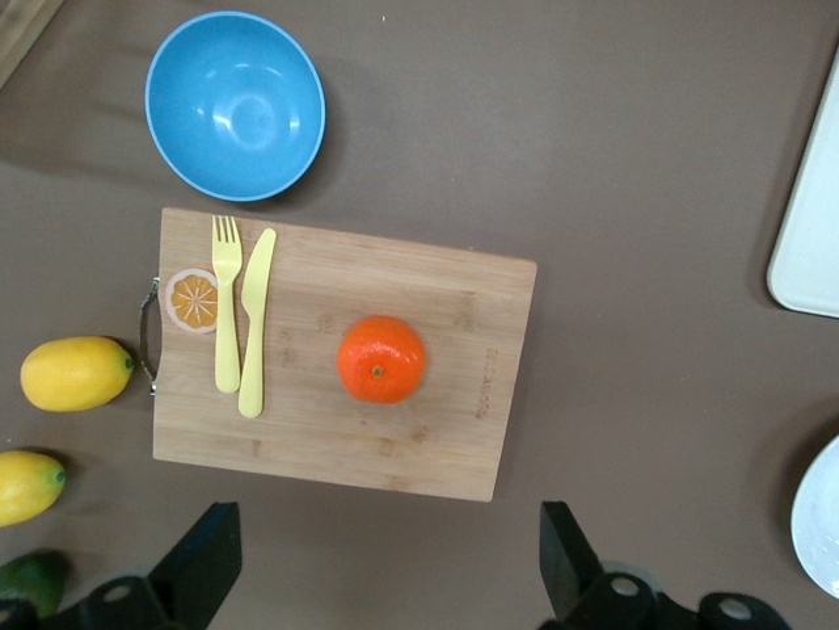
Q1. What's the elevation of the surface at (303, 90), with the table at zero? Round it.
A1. Approx. 1 inch

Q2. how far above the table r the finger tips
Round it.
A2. Approx. 12 inches

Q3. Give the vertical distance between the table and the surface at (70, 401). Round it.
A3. Approx. 2 inches

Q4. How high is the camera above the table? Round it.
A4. Approx. 18 inches

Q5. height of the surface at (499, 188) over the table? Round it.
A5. Approx. 0 inches

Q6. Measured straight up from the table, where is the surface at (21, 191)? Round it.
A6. Approx. 0 inches

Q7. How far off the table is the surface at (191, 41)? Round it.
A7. Approx. 2 inches

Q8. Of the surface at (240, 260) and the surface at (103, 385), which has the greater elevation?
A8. The surface at (103, 385)

